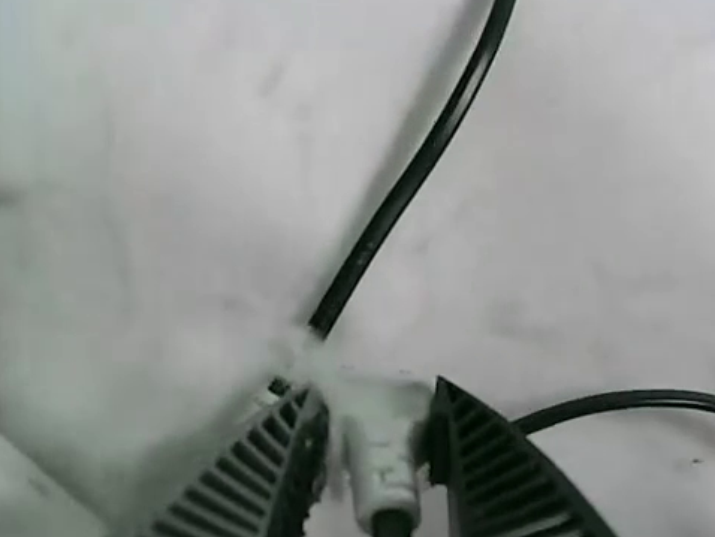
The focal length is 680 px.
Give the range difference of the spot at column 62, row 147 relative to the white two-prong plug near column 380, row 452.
by 3cm
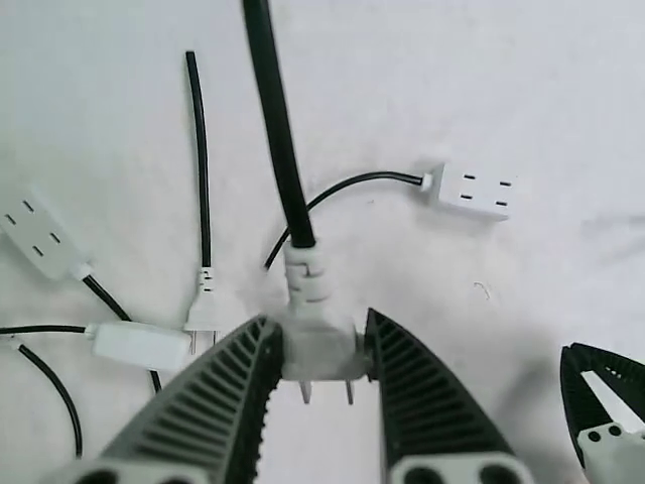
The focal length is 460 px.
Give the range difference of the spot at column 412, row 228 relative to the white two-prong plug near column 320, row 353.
by 16cm
